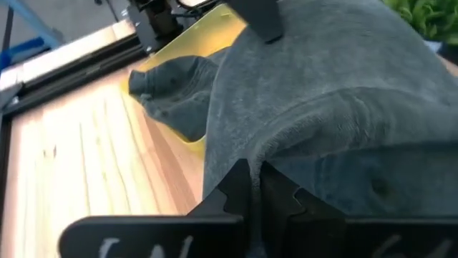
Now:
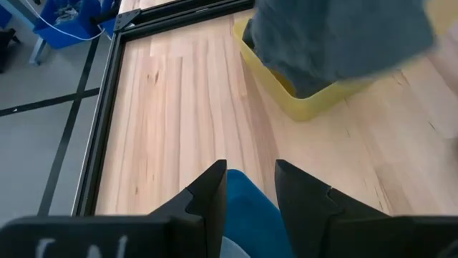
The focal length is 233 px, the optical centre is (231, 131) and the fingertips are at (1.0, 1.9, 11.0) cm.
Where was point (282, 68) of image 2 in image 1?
[165, 119]
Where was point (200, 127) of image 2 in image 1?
[110, 192]
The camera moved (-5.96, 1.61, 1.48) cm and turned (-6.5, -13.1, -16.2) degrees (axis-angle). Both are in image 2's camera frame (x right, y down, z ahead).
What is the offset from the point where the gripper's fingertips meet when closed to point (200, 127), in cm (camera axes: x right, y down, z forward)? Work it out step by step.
In image 1: (110, 192)
Lens distortion: small
With the camera's turn undone = (110, 192) rotated by (6.5, 13.1, 16.2) degrees = (165, 135)
Shift in x = 165 - 200 = -35 px
Pixels from centre = 165 - 231 = -66 px
Depth = (focal length * move right - pixels from centre * move ahead) / shift = (233 * (-5.96) - (-66) * 1.48) / (-35) = (-1388.68 - (-97.68)) / (-35) = -1291 / (-35) = 36.9 cm
Right of the camera = (x - centre x) * depth / focal length = (200 - 231) * 36.9 / 233 = -4.9 cm
Down from the camera = (y - centre y) * depth / focal length = (127 - 131) * 36.9 / 233 = -0.6 cm
Offset = (right, down, depth) - fingertips = (-4.9, -0.6, 36.9) - (1.0, 1.9, 11.0) = (-5.9, -2.5, 25.9) cm
Between the fingers? no
